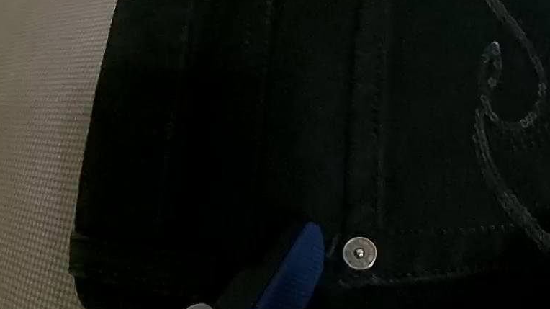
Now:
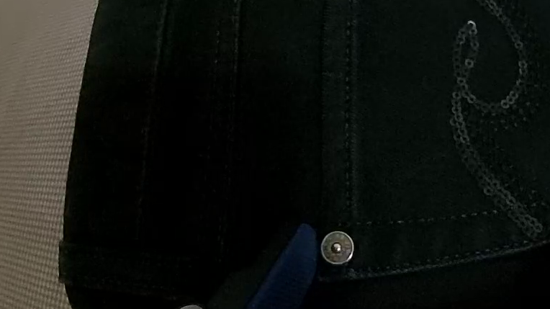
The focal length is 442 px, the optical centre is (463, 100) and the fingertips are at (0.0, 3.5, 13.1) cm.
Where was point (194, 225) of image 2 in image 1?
[217, 226]
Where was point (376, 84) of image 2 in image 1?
[403, 97]
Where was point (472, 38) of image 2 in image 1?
[496, 58]
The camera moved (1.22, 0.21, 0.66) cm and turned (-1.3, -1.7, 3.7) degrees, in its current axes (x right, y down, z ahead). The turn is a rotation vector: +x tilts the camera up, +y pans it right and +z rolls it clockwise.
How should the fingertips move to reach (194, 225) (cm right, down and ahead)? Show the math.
Same point in image 1: (217, 226)
Lens distortion: too large to triangulate
Estimated depth ~ 11.1 cm
Right of the camera ~ -8.1 cm
Down from the camera ~ 3.8 cm
From the fingertips = (right, down, depth) - fingertips = (-8.1, 3.8, 11.1) - (0.0, 3.5, 13.1) = (-8.1, 0.3, -2.0) cm
Between the fingers? no
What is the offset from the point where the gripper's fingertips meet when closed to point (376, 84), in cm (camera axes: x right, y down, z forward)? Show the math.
Same point in image 1: (403, 97)
Lens distortion: small
Without the rotation = (403, 97) rotated by (1.3, 1.7, -3.7) degrees = (416, 90)
Disparity in x = 416 - 376 = 40 px
Pixels from centre = 416 - 463 = -47 px
Depth = (focal length * move right - pixels from centre * move ahead) / disparity = (442 * 1.22 - (-47) * 0.66) / 40 = (539.24 - (-31.02)) / 40 = 570.26 / 40 = 14.3 cm
Right of the camera = (x - centre x) * depth / focal length = (376 - 463) * 14.3 / 442 = -2.8 cm
Down from the camera = (y - centre y) * depth / focal length = (84 - 100) * 14.3 / 442 = -0.5 cm
From the fingertips = (right, down, depth) - fingertips = (-2.8, -0.5, 14.3) - (0.0, 3.5, 13.1) = (-2.8, -4.0, 1.2) cm
Between the fingers? no
